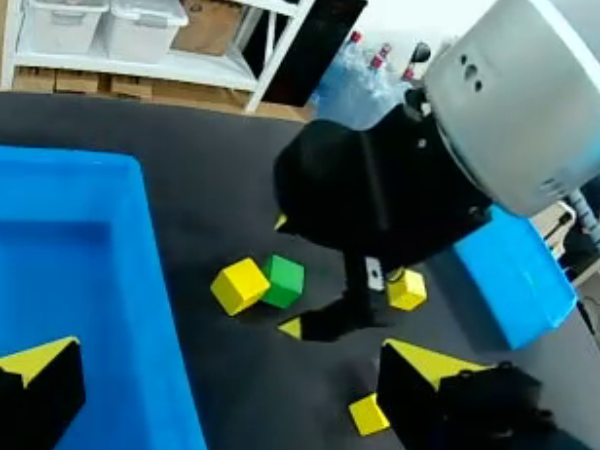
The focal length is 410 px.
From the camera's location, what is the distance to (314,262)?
0.409m

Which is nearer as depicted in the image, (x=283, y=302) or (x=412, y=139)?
(x=412, y=139)

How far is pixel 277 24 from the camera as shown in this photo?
172.0cm

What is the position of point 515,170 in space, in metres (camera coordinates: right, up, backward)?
(0.096, 0.022, -0.163)

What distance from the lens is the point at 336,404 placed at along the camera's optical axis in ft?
1.051

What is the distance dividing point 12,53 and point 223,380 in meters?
1.438

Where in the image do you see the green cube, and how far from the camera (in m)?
(283, 277), 0.339 m

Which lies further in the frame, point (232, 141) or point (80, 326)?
point (232, 141)

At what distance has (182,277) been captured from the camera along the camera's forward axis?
0.319 metres

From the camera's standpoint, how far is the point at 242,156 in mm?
451

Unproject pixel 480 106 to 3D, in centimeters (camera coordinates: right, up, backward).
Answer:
(8.0, 4.9, -16.2)

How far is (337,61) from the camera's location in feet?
6.367

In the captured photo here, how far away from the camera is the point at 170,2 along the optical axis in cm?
138.2

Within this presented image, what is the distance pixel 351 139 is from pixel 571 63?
13.6 centimetres

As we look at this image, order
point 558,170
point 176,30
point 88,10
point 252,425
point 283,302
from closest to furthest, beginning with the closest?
1. point 558,170
2. point 252,425
3. point 283,302
4. point 88,10
5. point 176,30

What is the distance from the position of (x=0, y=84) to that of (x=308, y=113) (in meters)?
1.485

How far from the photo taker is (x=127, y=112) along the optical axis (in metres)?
0.397

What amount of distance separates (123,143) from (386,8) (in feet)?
7.788
